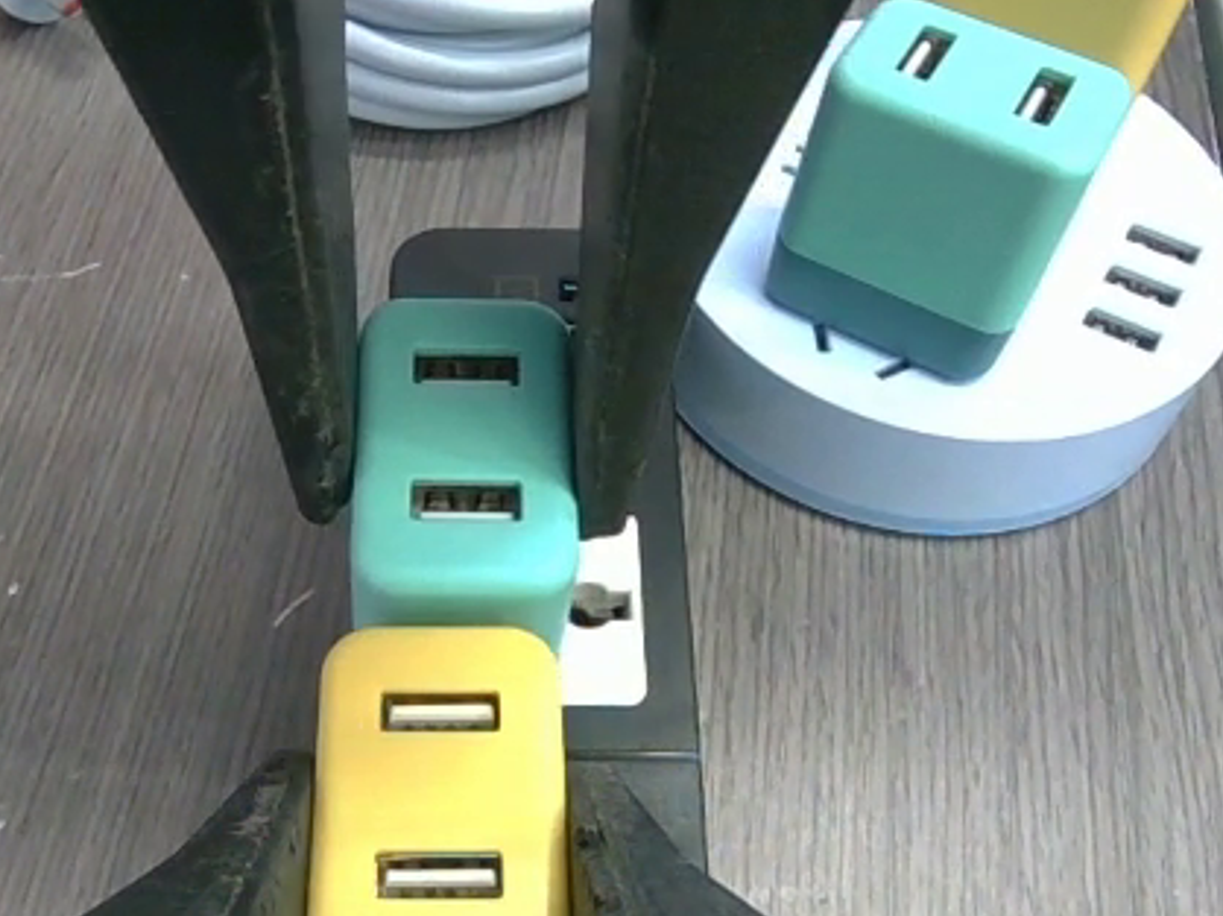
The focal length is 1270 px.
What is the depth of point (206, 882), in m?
0.102
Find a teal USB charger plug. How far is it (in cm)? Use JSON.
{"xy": [469, 496], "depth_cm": 14.3}
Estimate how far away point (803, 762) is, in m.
0.210
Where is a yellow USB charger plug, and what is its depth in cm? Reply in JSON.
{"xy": [437, 891], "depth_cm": 12.2}
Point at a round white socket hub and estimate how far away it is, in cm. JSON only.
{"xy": [1028, 411], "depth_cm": 20.9}
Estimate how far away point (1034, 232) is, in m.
0.186
